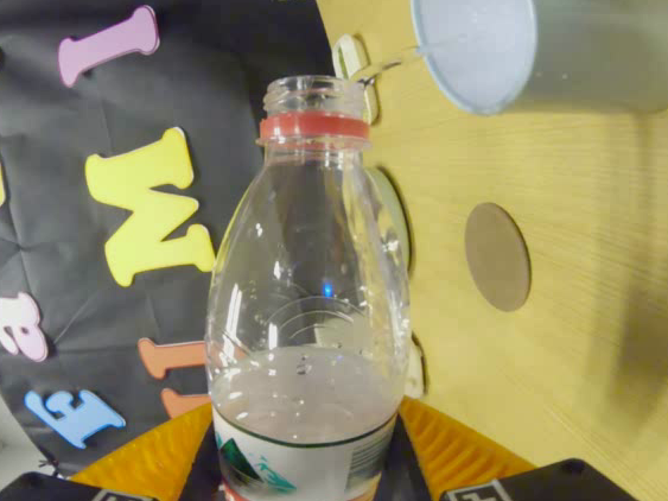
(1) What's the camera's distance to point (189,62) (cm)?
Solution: 73.1
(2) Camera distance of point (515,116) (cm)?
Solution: 27.3
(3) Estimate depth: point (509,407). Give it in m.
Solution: 0.370
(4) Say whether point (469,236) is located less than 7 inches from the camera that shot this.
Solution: no
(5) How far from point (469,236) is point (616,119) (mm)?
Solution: 242
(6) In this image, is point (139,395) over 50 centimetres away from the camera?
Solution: yes
